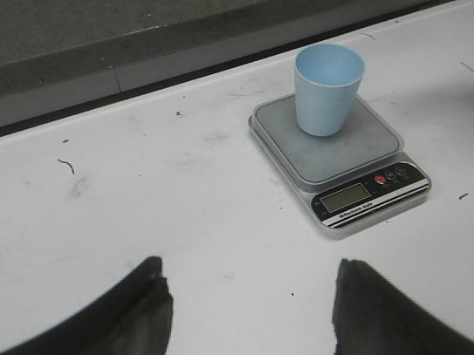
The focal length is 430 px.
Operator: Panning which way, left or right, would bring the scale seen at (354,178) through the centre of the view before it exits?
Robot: right
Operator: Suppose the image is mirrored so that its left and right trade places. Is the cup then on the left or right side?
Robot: left
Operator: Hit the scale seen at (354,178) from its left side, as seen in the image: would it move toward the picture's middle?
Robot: no
